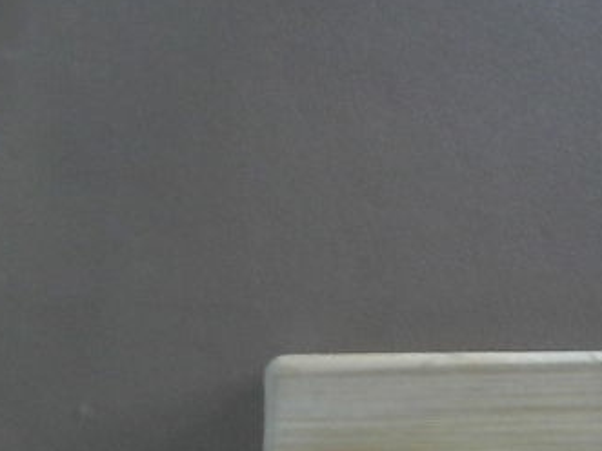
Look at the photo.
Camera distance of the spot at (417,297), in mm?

approx. 184 millimeters

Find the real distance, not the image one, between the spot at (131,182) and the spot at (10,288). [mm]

approx. 37 millimeters

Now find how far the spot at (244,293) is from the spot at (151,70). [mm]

approx. 59 millimeters

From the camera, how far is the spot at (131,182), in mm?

approx. 203 millimeters

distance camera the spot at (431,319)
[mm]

approx. 183 millimeters

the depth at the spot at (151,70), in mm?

approx. 208 millimeters

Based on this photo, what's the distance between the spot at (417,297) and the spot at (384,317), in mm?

approx. 8 millimeters

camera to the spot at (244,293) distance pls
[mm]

approx. 192 millimeters

